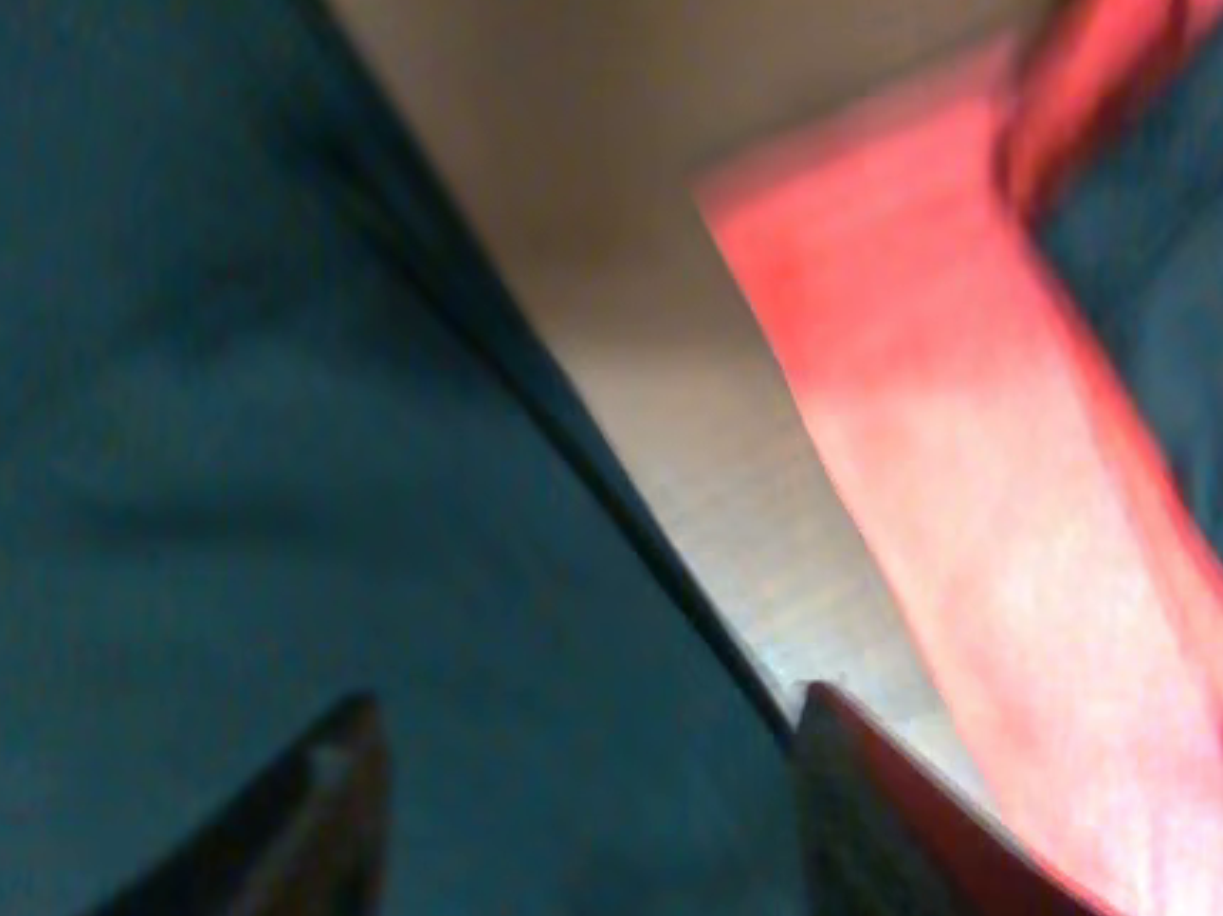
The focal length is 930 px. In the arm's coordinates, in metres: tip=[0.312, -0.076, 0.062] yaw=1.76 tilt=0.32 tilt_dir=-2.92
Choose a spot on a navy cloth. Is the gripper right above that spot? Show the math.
Navy cloth: at (152, 473)
Going straight down, the gripper lands at: (588, 569)
Error right in the picture ≈ -0.080 m
Error up in the picture ≈ 0.017 m
Picture right, in the arm's axes = (cos(yaw), sin(yaw)) = (cos(1.76), sin(1.76)) = (-0.188, 0.982)
Picture up, in the arm's axes = (-sin(yaw), cos(yaw)) = (-0.982, -0.188)
Move = error right · picture right + error up · picture up = -0.080 · (-0.188, 0.982) + 0.017 · (-0.982, -0.188) = (-0.002, -0.082) m
New position = tip + move = (0.312, -0.076) + (-0.002, -0.082) = (0.310, -0.158) m
Distance to move = √((-0.002)² + (-0.082)²) = 0.082 m
Lined up (within 0.02 m)? 0.082 ≥ 0.02, so no
